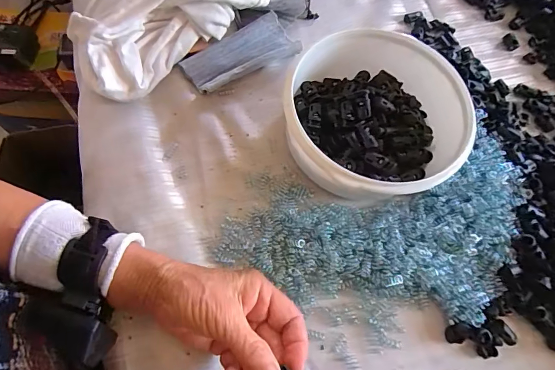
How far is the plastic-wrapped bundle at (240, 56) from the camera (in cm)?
41.7
